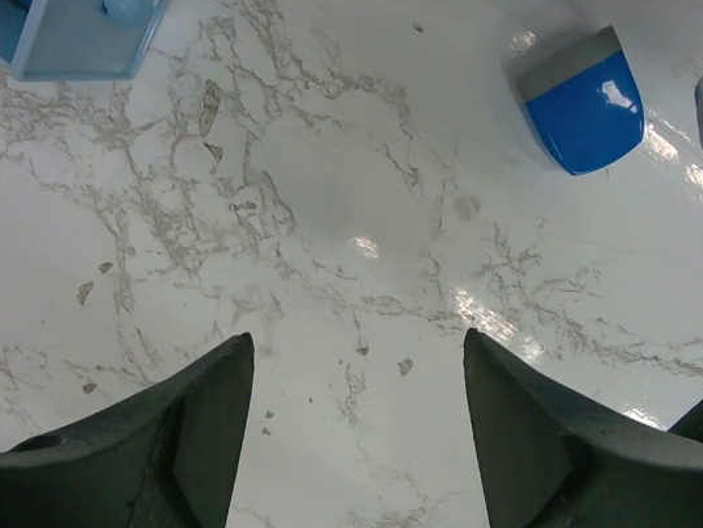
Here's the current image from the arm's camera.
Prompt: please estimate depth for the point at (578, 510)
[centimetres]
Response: 6.9 centimetres

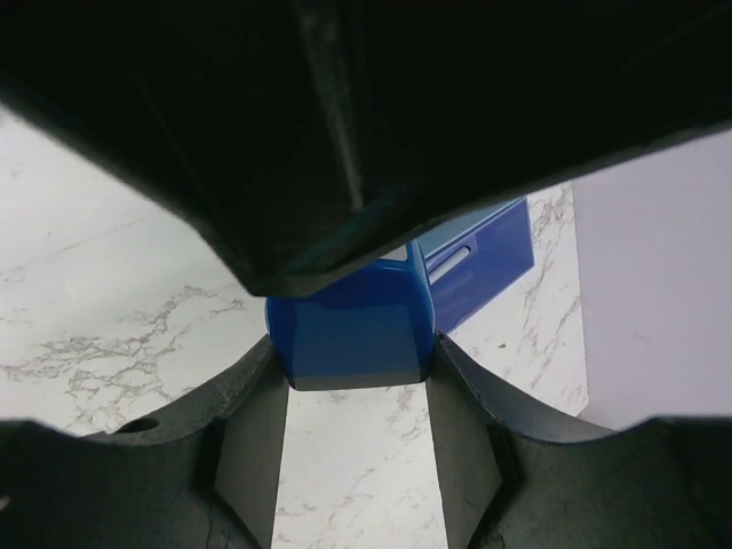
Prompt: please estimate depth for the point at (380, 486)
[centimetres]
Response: 47.1 centimetres

